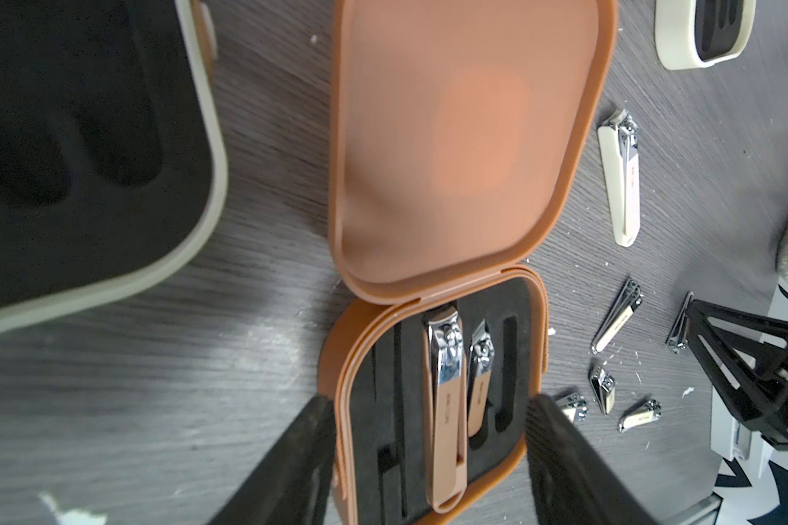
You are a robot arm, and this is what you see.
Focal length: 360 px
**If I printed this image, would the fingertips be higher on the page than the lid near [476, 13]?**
no

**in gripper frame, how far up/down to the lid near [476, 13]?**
up 9.0 centimetres

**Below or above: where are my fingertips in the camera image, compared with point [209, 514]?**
above

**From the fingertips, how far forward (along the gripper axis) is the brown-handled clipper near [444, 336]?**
about 4.2 centimetres

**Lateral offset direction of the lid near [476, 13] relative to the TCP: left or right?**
right

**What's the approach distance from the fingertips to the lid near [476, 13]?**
about 5.1 centimetres

